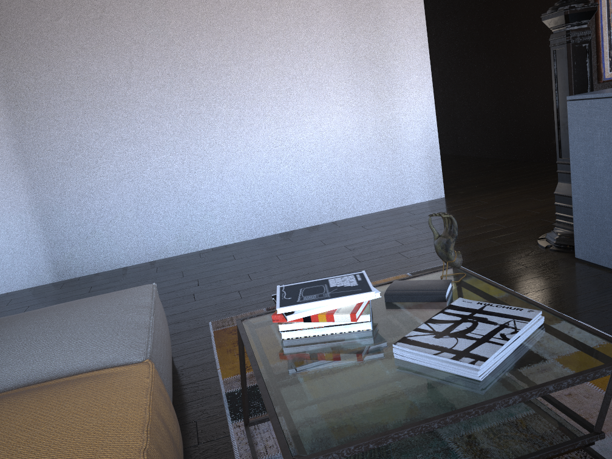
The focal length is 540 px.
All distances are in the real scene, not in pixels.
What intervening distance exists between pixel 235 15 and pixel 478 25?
352 cm

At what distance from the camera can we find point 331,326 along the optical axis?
1.43 meters

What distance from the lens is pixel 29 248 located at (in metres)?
4.15

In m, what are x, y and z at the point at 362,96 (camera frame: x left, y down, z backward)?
(-0.48, -1.13, -4.57)

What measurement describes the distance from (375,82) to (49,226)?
2.88 metres

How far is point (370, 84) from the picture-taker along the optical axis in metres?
4.57

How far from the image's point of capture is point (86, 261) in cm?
426

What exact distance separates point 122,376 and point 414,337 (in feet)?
2.64

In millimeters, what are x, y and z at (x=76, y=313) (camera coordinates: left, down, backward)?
(868, 318, -2029)

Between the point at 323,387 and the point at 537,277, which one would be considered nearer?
the point at 323,387

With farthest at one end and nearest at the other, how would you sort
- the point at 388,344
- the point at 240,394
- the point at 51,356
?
the point at 240,394 > the point at 51,356 > the point at 388,344

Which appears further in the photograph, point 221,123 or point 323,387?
point 221,123

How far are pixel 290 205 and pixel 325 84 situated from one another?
1049 mm

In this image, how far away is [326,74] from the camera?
4.47m

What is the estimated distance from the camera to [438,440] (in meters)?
1.26

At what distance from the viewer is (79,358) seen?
1671 mm

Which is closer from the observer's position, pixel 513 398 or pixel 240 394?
pixel 513 398

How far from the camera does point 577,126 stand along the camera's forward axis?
260cm

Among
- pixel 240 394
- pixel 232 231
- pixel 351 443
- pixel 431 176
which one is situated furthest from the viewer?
pixel 431 176

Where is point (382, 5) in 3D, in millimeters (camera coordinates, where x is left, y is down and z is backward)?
(-636, -1853, -4477)

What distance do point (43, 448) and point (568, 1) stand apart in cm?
299

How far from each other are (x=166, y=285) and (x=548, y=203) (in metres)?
2.87

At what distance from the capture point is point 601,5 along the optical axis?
491cm
